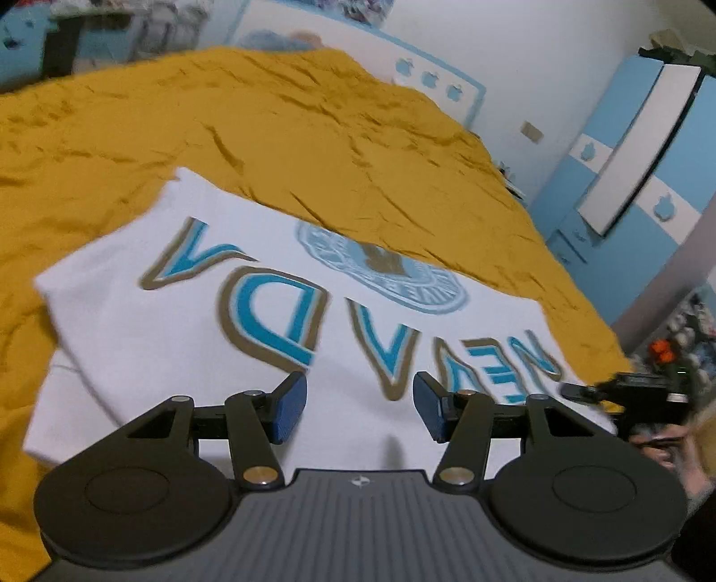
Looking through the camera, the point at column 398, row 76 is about 161.6 cm away.
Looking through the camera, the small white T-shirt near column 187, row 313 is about 19.0 cm away.
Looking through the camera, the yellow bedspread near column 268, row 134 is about 60.8 cm away.
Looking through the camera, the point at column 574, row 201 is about 179.4 cm away.
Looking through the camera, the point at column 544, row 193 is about 209.5 cm away.
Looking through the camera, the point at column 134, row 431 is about 6.7 cm away.
